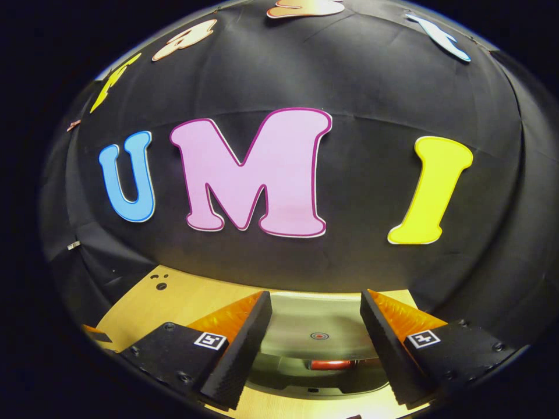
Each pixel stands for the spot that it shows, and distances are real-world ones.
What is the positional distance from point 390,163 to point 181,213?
0.499 m

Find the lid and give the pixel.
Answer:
(317,329)

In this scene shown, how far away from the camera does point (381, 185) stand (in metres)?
0.323

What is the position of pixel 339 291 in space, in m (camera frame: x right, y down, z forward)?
(0.176, 0.290, 0.510)

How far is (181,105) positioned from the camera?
0.317m

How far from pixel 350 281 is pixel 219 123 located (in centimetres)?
56.0

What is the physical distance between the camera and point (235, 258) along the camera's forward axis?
1.669 feet

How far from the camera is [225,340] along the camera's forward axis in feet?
0.224

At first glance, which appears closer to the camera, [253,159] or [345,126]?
[345,126]

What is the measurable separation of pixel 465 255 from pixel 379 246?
34.0 cm

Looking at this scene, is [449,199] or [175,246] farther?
[175,246]

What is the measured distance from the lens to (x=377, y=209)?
13.70 inches

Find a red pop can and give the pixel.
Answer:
(330, 365)

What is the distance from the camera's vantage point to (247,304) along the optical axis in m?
0.122

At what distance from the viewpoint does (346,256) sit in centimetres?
42.6

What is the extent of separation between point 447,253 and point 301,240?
1.417ft

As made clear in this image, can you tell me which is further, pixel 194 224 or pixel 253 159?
pixel 194 224

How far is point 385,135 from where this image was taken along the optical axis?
0.277 m

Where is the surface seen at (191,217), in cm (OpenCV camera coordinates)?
(-22.7, 2.2, 44.5)
